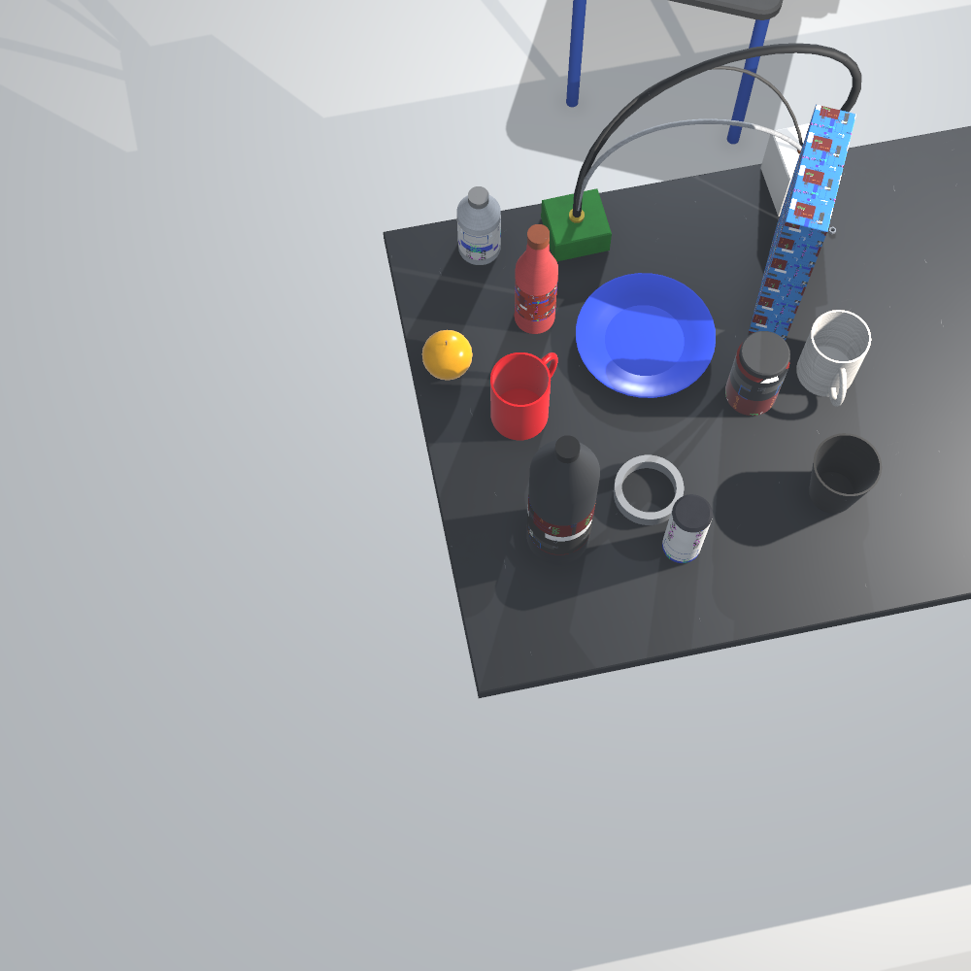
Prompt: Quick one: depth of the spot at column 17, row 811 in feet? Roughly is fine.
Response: 9 feet.

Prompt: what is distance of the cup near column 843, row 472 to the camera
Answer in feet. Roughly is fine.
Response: 7 feet.

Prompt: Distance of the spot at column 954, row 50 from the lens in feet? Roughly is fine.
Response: 12 feet.

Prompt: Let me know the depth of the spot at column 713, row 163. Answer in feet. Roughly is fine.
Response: 11 feet.

